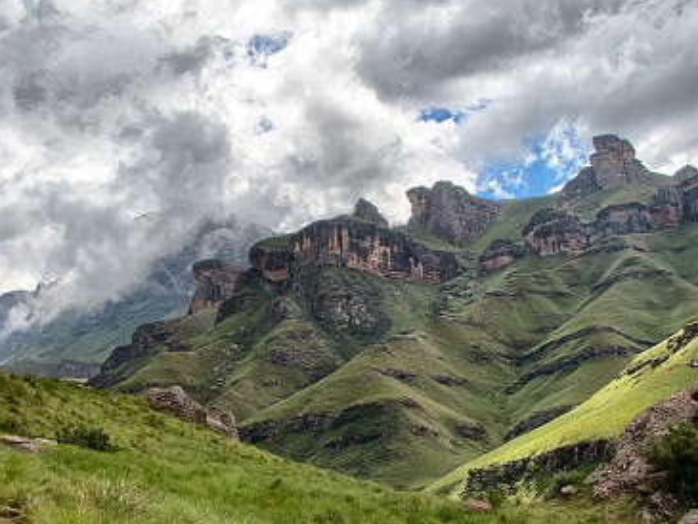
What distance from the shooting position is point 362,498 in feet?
61.4

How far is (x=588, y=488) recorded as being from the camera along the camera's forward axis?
22219mm

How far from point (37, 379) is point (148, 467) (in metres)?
16.9

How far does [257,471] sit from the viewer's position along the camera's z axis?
844 inches

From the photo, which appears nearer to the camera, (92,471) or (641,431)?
(92,471)

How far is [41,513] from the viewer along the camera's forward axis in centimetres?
915

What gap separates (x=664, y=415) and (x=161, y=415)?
71.2 feet

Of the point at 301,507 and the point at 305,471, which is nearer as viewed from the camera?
the point at 301,507

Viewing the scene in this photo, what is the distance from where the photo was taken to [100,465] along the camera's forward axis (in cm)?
1635

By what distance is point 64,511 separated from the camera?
27.1 ft

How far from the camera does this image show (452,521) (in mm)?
17693

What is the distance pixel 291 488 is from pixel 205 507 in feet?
18.5

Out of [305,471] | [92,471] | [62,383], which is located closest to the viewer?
[92,471]

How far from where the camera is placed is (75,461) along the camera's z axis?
16588 millimetres

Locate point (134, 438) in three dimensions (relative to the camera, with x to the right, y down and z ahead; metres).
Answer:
(-7.26, 6.14, 23.50)

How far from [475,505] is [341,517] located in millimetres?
5445

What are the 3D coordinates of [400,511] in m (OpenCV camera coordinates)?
(1.42, 6.67, 17.82)

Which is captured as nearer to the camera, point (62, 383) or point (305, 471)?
point (305, 471)

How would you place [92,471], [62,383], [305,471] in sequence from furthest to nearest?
[62,383] → [305,471] → [92,471]

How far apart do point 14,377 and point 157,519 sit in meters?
24.0

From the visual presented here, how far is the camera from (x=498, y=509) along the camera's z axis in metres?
19.5

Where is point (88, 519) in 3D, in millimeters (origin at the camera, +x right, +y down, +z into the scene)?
(-2837, 2853, 7550)

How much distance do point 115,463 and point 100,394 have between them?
1678 cm
